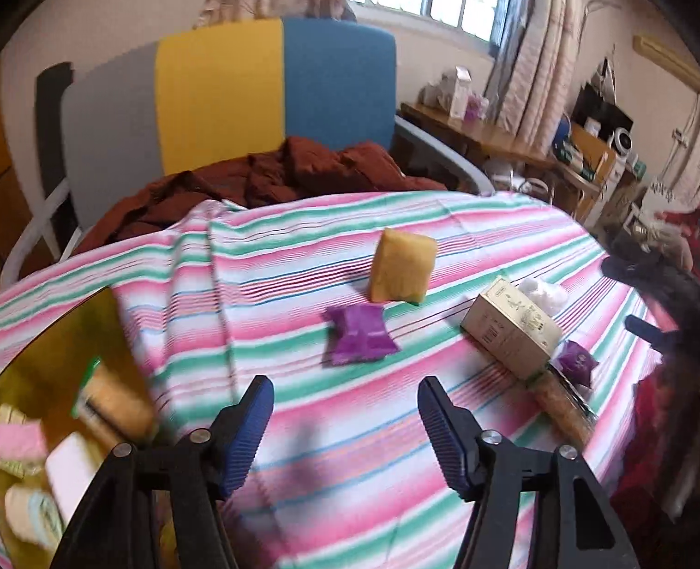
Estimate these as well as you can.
### camera to the point at column 497, row 138 longer than camera to the point at column 208, row 240?
A. No B. Yes
B

### Please report the distance between the lens and the point at column 189, row 284.
A. 794 millimeters B. 152 millimeters C. 457 millimeters D. 263 millimeters
D

### Less than 400 millimeters between the lens and the point at column 380, row 496?
A. Yes B. No
A

